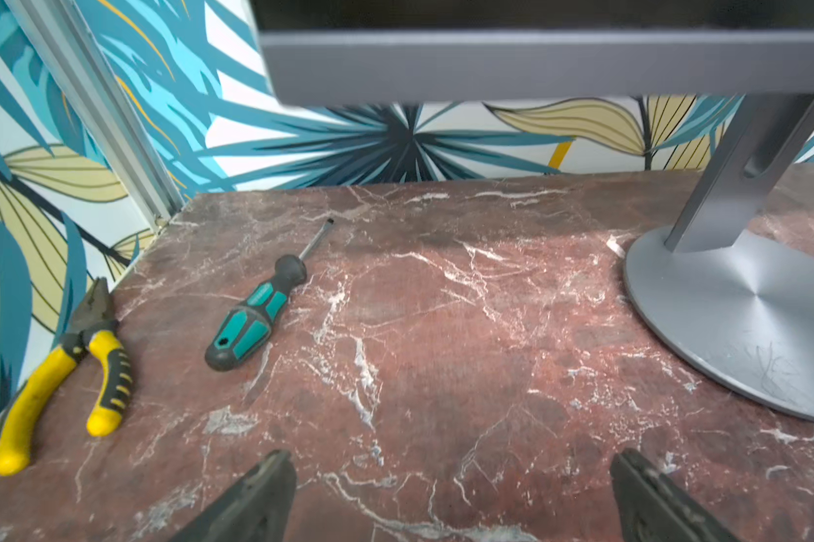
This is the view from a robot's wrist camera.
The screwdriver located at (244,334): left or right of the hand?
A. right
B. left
B
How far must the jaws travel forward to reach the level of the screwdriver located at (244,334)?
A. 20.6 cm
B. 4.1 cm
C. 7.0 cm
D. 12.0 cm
D
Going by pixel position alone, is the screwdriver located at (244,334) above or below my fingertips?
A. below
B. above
B
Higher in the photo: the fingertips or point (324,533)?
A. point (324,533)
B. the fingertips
B
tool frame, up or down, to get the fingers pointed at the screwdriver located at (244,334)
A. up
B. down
B
